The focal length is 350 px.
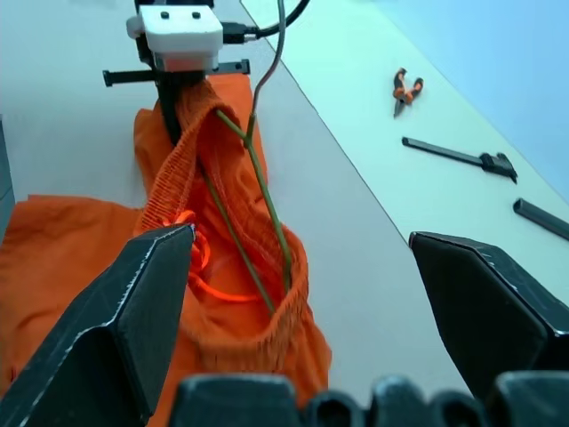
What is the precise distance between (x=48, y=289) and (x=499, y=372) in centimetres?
30.4

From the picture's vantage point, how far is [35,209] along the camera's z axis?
287 mm

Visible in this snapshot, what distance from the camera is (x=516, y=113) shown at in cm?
56.2

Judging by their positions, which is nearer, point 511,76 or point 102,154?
point 102,154

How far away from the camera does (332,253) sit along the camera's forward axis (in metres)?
0.37

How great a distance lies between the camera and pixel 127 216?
31.5 cm

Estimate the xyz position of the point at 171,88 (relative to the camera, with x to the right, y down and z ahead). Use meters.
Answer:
(-0.087, -0.098, 0.280)

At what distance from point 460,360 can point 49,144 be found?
406 millimetres

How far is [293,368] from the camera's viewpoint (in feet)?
0.87

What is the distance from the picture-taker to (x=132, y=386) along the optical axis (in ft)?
0.21

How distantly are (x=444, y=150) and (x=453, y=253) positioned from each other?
1.666 ft

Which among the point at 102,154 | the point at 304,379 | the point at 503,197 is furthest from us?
the point at 503,197

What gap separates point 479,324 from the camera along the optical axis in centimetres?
7.1

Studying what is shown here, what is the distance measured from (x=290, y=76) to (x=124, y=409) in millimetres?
539

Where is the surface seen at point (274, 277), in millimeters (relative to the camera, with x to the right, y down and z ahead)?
(-5, 55, 291)

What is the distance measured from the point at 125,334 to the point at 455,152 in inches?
22.59

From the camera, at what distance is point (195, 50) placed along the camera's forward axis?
0.724ft

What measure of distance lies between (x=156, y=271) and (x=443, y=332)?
69 millimetres

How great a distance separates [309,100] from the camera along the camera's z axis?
519 millimetres

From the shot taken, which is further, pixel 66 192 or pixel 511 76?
pixel 511 76

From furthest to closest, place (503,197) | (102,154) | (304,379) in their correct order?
(503,197) > (102,154) > (304,379)

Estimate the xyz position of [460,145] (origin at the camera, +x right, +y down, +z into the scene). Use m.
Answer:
(0.291, -0.106, 0.562)

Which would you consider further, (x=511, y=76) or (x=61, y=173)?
(x=511, y=76)
